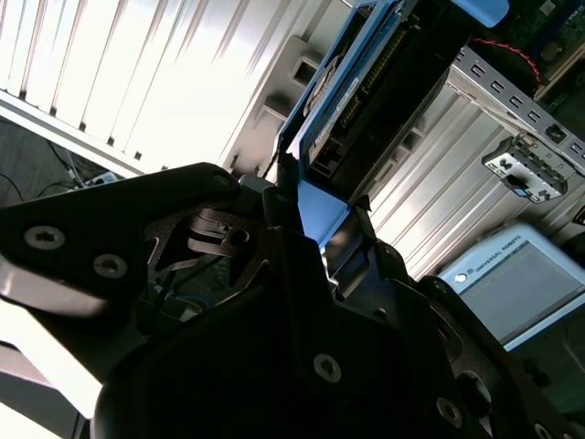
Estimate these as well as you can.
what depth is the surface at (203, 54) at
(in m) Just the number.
0.437
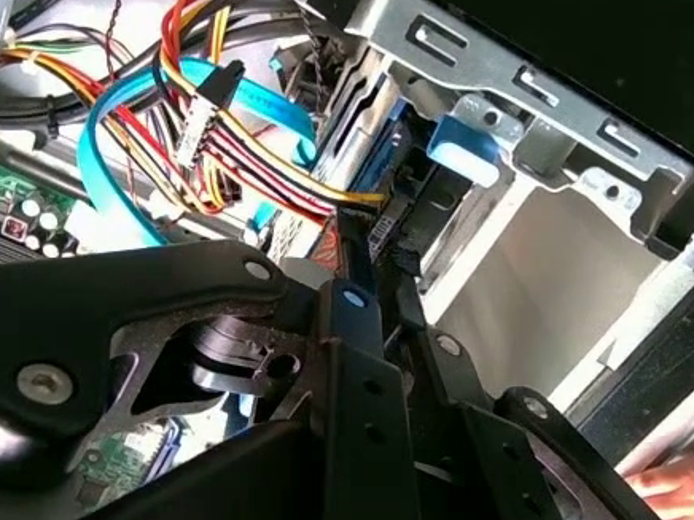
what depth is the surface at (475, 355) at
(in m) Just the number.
0.268
